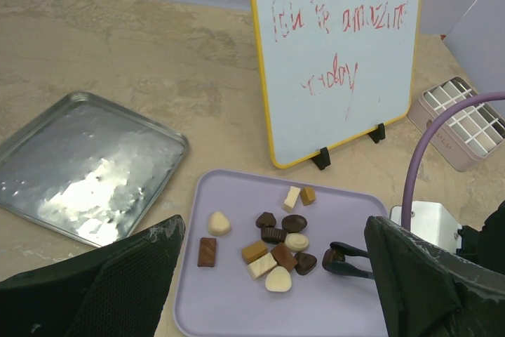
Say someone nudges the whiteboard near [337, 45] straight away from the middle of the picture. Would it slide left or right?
right
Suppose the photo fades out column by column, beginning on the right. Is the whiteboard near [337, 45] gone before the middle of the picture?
yes
